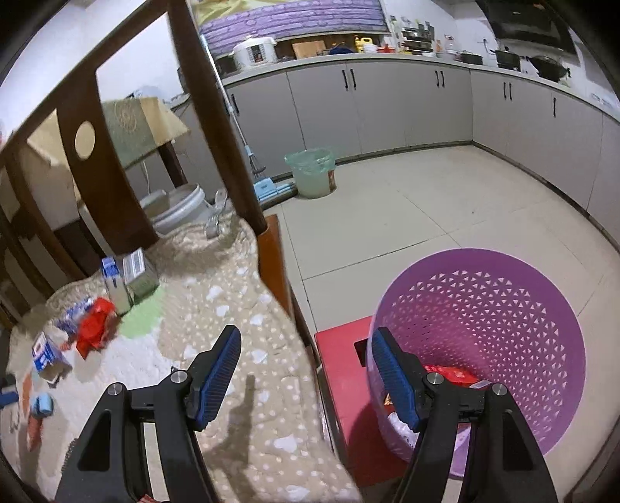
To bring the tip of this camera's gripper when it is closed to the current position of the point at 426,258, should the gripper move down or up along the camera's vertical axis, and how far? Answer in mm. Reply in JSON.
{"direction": "up", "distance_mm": 44}

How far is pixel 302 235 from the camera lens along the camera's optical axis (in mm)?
1014

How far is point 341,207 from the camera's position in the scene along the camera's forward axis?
1.11m

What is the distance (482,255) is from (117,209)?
44.3 cm

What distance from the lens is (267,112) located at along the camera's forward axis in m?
1.18

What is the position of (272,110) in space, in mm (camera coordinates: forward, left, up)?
(1178, 193, 922)

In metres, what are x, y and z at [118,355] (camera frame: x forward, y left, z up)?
(0.181, 0.197, -0.093)

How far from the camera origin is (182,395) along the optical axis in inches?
2.54

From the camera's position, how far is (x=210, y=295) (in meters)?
0.21

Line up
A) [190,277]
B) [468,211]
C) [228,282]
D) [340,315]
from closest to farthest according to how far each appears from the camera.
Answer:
[228,282]
[190,277]
[340,315]
[468,211]

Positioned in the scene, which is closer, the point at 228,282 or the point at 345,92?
the point at 228,282

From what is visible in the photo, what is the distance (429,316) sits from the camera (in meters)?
0.25

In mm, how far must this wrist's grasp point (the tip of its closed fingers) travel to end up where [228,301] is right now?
97

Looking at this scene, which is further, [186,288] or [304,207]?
[304,207]

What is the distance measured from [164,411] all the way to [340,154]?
164.4 centimetres

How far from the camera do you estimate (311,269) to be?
0.85m

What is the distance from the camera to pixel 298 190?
1280 mm

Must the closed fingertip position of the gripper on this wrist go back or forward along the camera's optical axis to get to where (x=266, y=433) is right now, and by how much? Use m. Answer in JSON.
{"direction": "back", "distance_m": 0.018}

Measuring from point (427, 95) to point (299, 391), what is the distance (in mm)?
1928

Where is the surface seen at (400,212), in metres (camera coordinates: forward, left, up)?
(0.988, -0.423, 0.244)

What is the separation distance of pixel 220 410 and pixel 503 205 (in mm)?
1372

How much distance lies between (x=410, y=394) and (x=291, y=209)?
1175 mm

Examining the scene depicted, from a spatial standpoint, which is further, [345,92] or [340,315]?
[345,92]

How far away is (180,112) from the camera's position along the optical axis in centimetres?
103.1

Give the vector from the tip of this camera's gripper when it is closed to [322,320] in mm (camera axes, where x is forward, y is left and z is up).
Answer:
(563, -51, -120)

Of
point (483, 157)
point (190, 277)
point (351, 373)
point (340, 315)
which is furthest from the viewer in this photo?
point (483, 157)

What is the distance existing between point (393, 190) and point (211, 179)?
1.10m
